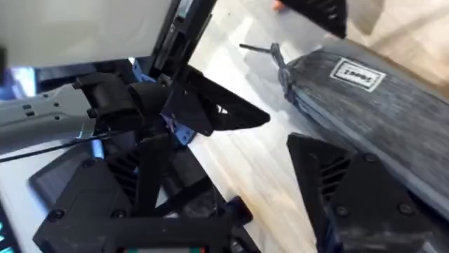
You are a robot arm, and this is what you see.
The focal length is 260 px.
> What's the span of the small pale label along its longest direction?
At full length, the small pale label measures close to 36 millimetres.
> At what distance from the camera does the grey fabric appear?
From where the picture was taken, the grey fabric is about 180 millimetres away.
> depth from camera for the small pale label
The estimated depth of the small pale label from the camera is 205 millimetres.
